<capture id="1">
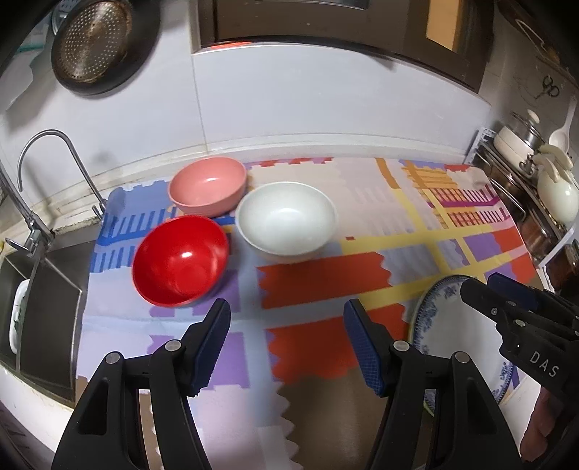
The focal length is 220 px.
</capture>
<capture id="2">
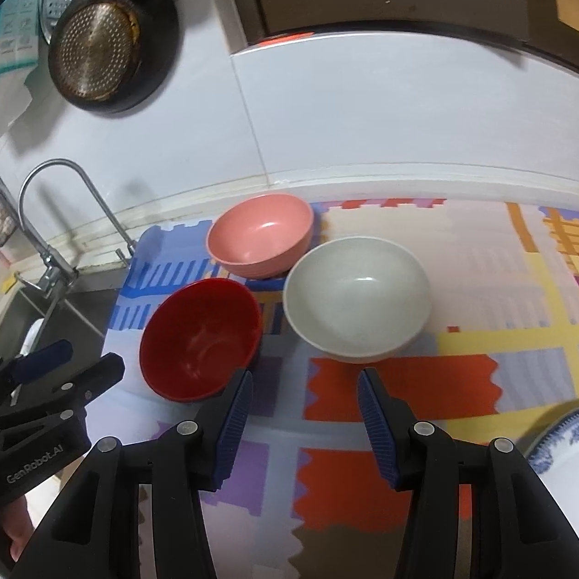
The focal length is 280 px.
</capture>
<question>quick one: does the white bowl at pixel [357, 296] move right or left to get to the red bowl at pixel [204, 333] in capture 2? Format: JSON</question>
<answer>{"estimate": "left"}</answer>
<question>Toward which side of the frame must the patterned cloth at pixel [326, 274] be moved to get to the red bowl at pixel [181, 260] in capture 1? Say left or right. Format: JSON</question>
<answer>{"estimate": "left"}</answer>
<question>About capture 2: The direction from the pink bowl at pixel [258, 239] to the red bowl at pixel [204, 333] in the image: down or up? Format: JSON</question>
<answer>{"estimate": "down"}</answer>
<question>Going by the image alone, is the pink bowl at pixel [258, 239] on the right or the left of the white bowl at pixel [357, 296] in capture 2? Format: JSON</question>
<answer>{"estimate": "left"}</answer>
